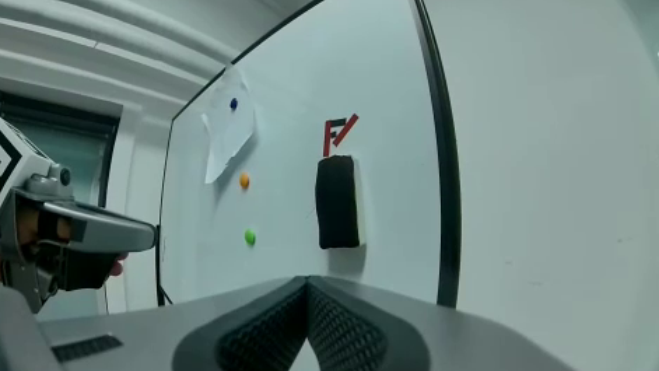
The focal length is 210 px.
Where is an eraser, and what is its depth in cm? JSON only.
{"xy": [337, 203], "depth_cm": 24.7}
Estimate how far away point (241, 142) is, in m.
0.45
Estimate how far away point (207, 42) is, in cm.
89.1
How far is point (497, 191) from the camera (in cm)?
64.1
